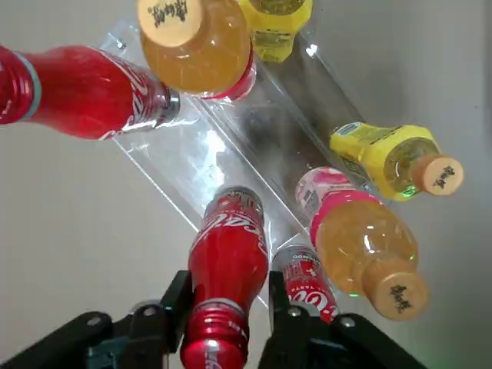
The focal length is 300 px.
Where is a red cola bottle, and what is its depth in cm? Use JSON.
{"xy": [82, 91], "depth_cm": 13.7}
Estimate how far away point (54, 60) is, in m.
0.128
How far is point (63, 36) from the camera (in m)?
0.404
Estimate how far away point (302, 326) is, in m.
0.098
